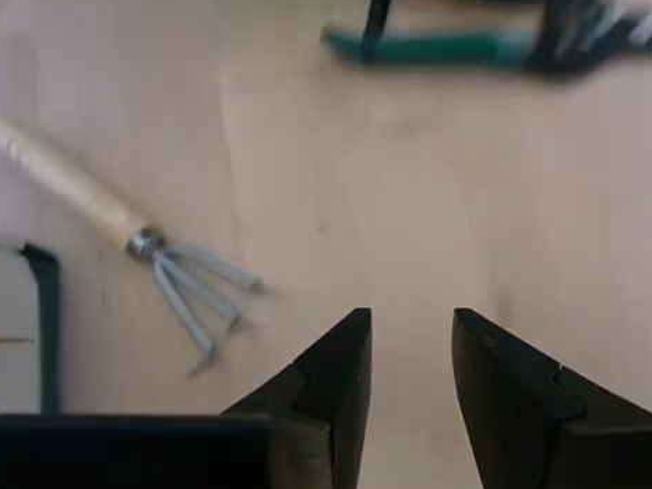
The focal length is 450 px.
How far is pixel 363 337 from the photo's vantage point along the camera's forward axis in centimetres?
8.7

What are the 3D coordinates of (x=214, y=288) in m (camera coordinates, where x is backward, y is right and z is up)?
(-0.199, -0.047, -0.019)

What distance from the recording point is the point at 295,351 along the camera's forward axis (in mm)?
186

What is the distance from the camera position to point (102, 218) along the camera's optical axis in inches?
8.36

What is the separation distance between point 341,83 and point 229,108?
54 millimetres

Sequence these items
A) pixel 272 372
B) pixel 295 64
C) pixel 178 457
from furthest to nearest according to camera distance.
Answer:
1. pixel 295 64
2. pixel 272 372
3. pixel 178 457

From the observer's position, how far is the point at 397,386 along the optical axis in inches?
6.85

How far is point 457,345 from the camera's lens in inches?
3.87

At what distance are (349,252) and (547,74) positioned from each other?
0.115m

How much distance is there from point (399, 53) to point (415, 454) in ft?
0.541

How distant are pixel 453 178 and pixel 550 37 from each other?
0.241 feet

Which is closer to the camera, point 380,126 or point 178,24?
point 380,126

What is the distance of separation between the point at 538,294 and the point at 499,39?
0.112 metres

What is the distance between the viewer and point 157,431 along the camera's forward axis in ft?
0.118

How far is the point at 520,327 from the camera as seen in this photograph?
16.8 cm

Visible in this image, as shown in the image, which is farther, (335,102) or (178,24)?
(178,24)

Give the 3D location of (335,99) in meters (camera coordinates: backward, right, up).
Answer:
(-0.206, 0.005, 0.065)

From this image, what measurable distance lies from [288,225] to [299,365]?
12.7 cm

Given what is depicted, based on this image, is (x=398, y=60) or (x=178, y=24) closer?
(x=398, y=60)

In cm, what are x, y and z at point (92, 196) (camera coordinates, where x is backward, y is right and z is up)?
(-21.7, -10.6, 2.2)

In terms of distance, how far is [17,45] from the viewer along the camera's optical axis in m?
0.251

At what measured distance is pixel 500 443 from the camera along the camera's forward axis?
2.91 inches

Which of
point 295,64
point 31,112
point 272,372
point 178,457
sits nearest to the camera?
point 178,457
